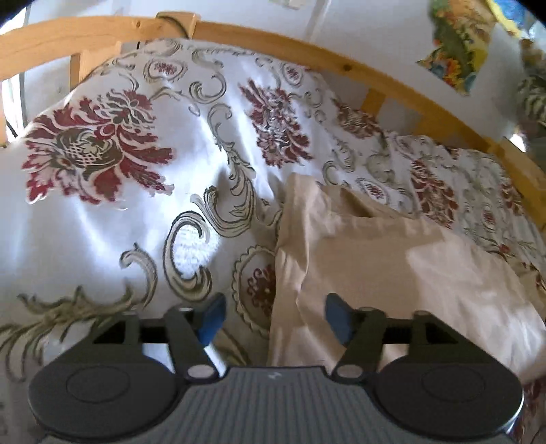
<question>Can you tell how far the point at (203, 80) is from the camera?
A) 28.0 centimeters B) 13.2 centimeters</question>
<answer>A</answer>
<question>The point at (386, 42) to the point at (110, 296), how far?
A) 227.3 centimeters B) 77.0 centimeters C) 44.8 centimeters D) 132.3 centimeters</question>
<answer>B</answer>
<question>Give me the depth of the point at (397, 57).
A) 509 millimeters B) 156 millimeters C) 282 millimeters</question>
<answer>A</answer>
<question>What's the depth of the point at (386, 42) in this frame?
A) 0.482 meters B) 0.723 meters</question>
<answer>A</answer>
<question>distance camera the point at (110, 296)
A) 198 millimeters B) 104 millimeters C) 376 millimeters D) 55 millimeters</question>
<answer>B</answer>
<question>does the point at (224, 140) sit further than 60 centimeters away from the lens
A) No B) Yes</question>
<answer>A</answer>
